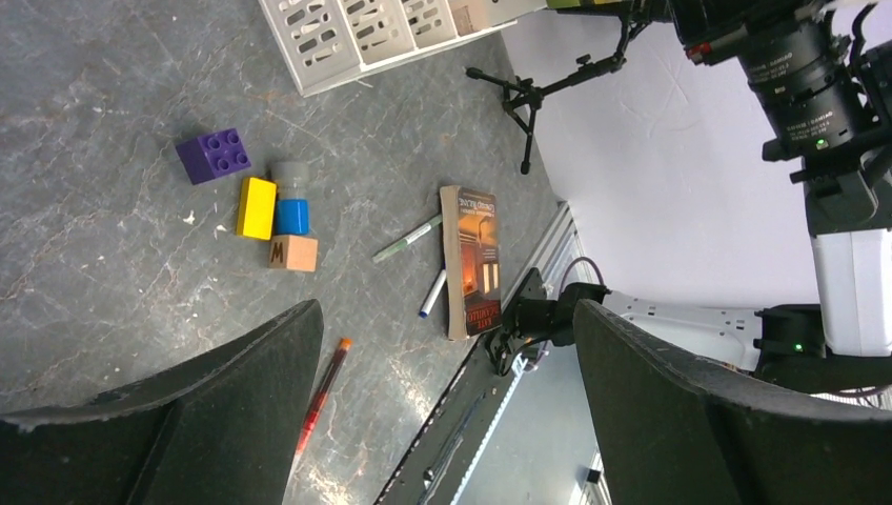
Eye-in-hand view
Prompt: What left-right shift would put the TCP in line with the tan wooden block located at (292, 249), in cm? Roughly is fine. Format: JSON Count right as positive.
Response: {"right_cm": -13}

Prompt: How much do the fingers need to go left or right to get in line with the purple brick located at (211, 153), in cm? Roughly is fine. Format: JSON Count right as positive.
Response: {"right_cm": -17}

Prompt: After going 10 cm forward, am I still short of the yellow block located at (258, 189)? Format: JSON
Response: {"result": true}

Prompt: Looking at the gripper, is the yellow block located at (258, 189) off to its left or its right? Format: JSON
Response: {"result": "left"}

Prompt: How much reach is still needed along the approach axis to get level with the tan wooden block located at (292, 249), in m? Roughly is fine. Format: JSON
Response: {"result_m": 0.17}

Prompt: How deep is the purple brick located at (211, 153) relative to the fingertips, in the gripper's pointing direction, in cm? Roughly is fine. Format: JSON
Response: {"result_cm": 19}

